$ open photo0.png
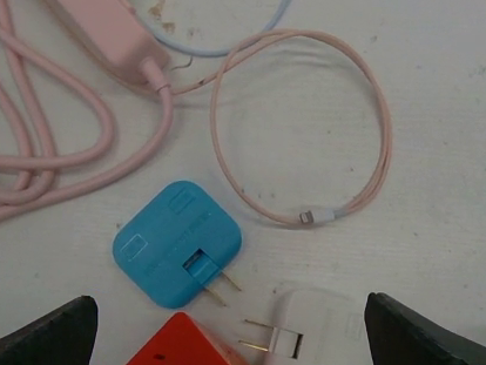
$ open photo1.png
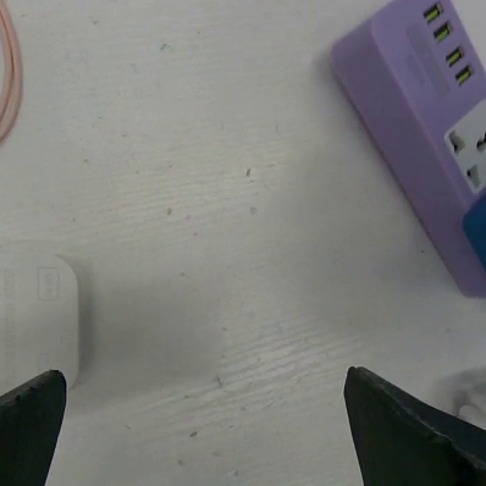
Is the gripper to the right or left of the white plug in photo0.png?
left
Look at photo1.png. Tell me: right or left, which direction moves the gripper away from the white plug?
right
